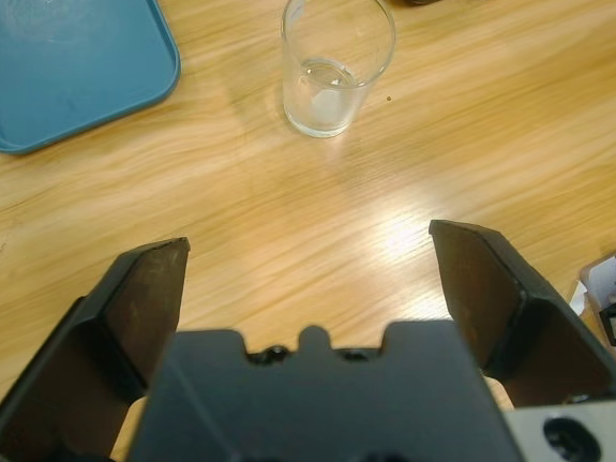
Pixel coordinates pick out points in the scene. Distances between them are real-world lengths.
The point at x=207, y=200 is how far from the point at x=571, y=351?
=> 0.25 m
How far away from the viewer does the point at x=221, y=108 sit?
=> 0.28 m
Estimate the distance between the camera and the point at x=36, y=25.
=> 0.27 m
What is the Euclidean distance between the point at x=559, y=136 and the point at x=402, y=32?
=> 0.18 m
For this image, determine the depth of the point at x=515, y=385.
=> 0.08 m
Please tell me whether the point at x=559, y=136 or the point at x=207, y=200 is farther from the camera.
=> the point at x=559, y=136
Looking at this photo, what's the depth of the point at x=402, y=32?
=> 0.31 m
